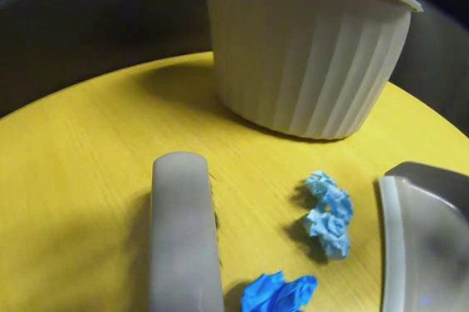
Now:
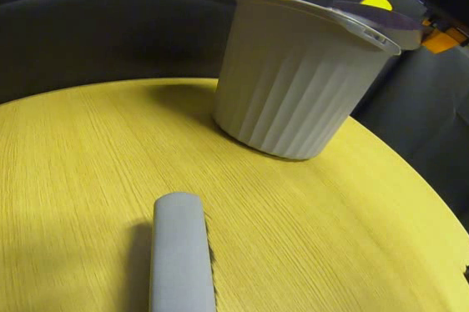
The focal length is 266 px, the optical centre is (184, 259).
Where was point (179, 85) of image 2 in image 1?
[170, 67]
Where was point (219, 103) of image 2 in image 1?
[222, 80]
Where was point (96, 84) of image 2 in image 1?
[76, 84]
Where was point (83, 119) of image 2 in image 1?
[62, 133]
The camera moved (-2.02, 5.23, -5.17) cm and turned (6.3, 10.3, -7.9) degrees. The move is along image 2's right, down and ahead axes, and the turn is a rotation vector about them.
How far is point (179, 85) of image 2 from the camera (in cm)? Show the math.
Match in image 1: (170, 67)
Lens distortion: too large to triangulate
Depth ≈ 35.2 cm
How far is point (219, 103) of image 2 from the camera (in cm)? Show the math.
Match in image 1: (222, 80)
Lens distortion: too large to triangulate
Depth ≈ 26.4 cm
